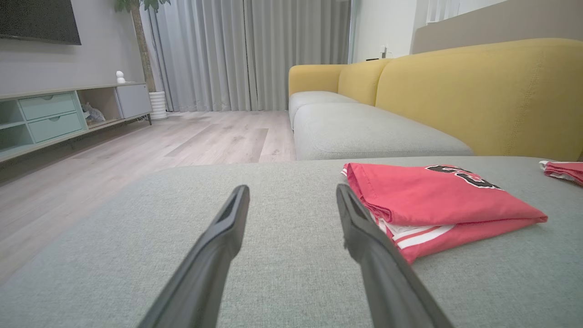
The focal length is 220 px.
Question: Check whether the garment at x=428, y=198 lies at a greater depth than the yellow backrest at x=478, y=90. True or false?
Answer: False

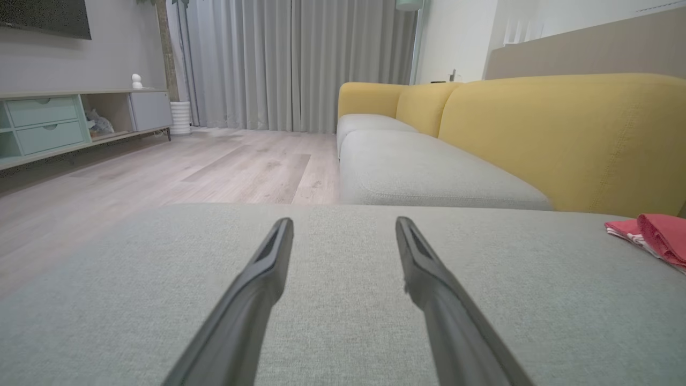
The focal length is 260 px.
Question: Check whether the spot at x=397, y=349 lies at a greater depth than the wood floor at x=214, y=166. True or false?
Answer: False

